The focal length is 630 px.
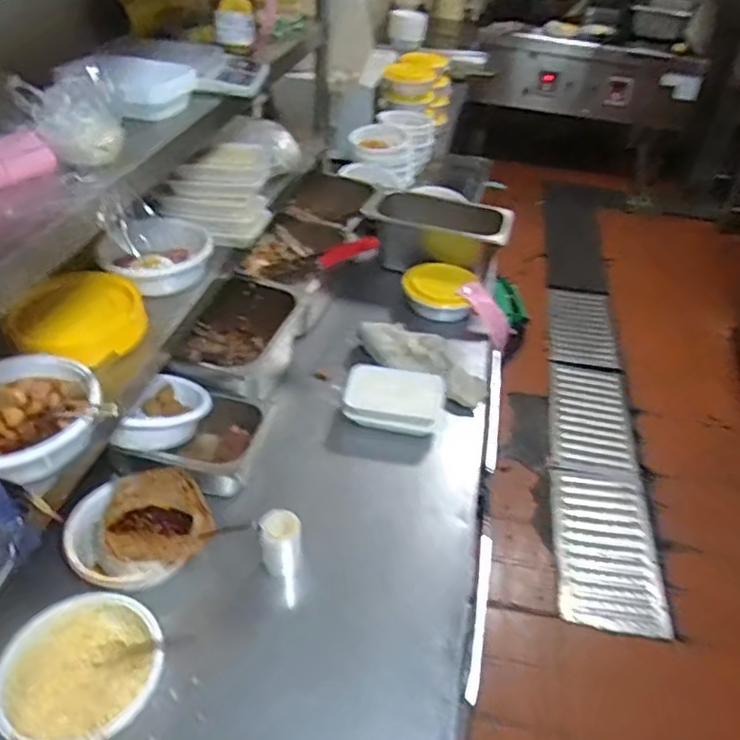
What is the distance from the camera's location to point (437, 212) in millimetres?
1500

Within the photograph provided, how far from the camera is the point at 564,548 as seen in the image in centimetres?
199.4

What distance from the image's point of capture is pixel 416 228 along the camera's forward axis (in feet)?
4.619

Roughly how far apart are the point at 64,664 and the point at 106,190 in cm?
54.6

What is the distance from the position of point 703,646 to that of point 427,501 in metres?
1.227

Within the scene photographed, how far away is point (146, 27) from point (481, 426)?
3.048ft

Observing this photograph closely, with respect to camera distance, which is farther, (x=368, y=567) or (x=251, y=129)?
(x=251, y=129)

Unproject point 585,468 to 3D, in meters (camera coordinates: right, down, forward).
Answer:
(0.799, 0.361, 2.314)

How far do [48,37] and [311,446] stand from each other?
0.783m

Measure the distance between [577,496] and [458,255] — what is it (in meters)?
1.174

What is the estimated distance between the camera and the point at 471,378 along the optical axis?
122.8cm

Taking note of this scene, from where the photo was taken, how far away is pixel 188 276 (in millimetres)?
1011

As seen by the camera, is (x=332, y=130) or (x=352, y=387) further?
(x=332, y=130)

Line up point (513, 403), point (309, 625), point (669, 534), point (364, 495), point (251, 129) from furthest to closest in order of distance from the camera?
point (513, 403)
point (669, 534)
point (251, 129)
point (364, 495)
point (309, 625)

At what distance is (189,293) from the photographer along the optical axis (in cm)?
99.6

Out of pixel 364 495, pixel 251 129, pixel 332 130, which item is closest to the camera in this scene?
pixel 364 495

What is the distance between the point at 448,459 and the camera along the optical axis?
3.601ft

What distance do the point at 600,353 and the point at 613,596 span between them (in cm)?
111.1

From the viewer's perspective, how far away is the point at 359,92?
73.28 inches

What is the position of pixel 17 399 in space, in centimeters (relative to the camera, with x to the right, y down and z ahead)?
(-40.0, 3.3, 74.3)

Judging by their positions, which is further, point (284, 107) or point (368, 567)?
point (284, 107)

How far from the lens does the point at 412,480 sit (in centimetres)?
102.3

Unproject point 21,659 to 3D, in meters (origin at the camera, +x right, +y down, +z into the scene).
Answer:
(-0.396, 0.330, 0.755)
